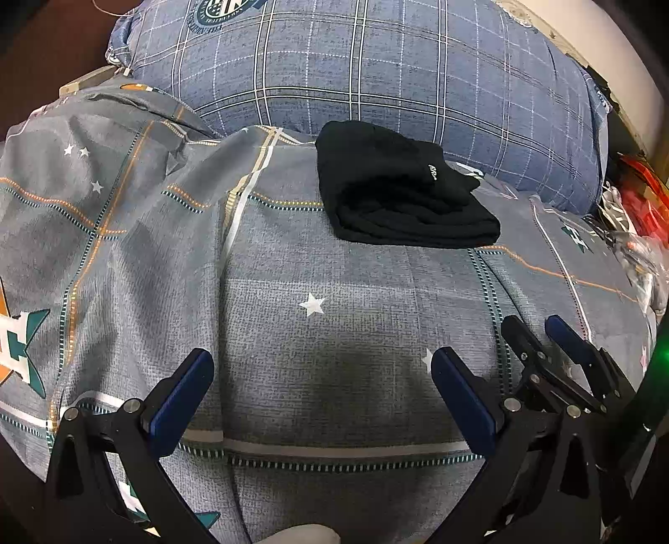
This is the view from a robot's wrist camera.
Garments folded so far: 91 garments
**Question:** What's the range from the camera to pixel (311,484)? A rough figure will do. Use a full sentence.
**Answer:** Pixel (311,484) has a depth from the camera of 105 millimeters.

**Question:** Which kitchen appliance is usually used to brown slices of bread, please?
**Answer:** A toaster

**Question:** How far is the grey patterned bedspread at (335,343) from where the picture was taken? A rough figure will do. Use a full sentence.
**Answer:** Seen from the camera, the grey patterned bedspread at (335,343) lies at a depth of 155 millimeters.

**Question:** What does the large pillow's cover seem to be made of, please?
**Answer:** Woven fabric

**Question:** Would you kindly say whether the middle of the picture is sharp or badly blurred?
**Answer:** Fairly sharp

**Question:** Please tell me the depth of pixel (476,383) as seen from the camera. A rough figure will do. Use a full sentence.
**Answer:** Relative to the camera, pixel (476,383) sits at a depth of 76 millimeters.

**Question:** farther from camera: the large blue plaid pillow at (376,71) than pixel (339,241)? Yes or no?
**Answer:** yes

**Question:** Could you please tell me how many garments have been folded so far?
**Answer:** 91 garments

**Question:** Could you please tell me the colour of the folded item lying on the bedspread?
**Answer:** Black

